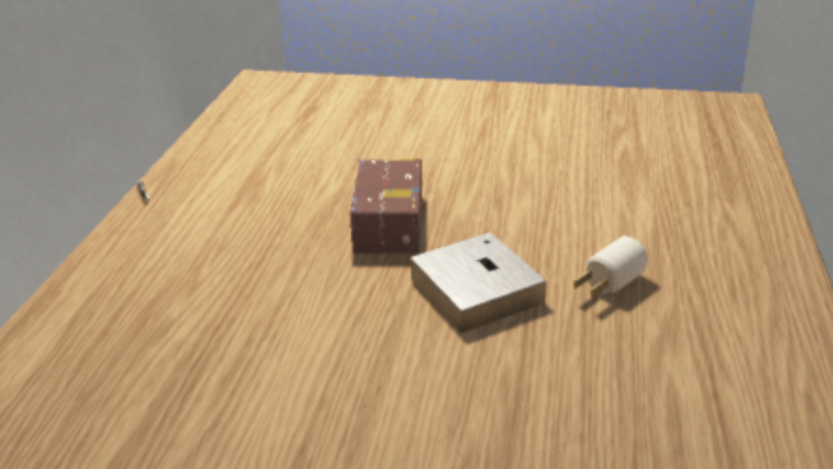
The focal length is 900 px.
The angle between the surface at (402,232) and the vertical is 0°.
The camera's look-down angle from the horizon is 33°.
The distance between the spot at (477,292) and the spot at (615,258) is 9.1 cm.
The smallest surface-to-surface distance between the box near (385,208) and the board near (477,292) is 2.4 cm.
